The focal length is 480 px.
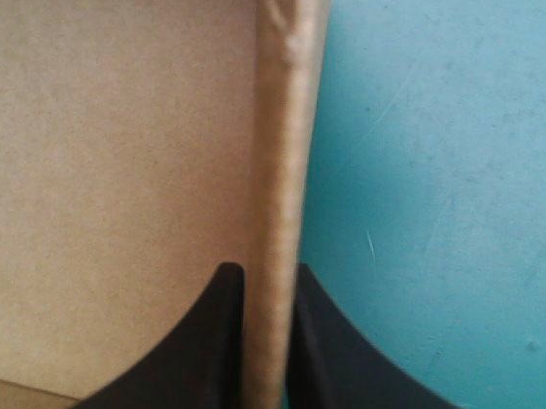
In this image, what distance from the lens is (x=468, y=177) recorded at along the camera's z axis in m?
0.192

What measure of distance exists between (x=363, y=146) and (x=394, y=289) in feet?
0.202

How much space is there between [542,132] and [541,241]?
4.2 centimetres

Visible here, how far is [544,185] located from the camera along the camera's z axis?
0.620 feet

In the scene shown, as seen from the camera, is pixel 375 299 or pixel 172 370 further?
pixel 375 299

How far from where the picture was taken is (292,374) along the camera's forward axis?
103mm

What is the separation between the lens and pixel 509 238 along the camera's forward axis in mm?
195

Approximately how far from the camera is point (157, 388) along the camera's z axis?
6.9cm

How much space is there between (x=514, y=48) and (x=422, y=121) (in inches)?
1.65

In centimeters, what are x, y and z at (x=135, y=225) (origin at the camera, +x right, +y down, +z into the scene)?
(-5.8, 0.9, 20.2)

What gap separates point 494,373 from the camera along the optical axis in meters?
0.206

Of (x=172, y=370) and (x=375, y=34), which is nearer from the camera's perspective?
(x=172, y=370)

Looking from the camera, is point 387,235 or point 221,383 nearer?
point 221,383

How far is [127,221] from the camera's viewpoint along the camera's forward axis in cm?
20.2

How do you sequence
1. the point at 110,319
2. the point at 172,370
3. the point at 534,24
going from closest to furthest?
the point at 172,370 < the point at 534,24 < the point at 110,319

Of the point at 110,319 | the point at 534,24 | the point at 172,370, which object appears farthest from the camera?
the point at 110,319

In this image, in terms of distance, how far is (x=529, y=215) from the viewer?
19.2 cm

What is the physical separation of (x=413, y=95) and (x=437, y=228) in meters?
0.054

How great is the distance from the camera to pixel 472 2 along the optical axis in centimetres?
17.9

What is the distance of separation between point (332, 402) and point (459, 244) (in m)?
0.147

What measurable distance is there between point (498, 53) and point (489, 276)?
8.7 cm

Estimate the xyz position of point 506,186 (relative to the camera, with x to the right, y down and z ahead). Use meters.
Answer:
(0.091, -0.007, 0.191)

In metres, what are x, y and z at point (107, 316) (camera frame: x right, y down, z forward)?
(-0.073, 0.049, 0.214)
